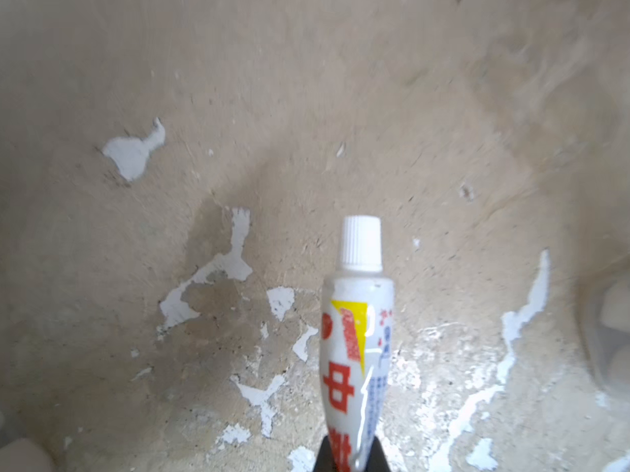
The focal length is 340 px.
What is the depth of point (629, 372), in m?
0.165
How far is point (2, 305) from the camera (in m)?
0.155
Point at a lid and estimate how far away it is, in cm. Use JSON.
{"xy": [359, 255], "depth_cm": 8.5}
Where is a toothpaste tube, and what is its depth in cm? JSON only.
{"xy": [359, 291], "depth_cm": 8.2}
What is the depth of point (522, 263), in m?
0.186
